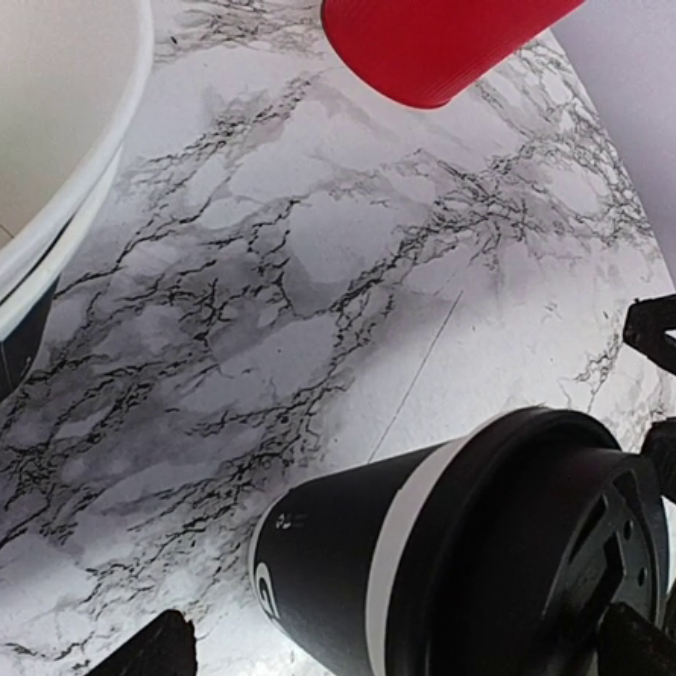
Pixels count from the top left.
Input: The red cup is how far from the camera? Give it in cm.
Output: 23.6
Input: In the wrist camera, up or down from the end effector centerline, how far is the red cup? Give it in cm. Count up as positive.
Output: +14.4
Input: I'm aiming for the red cup: left or right from here?
Output: right
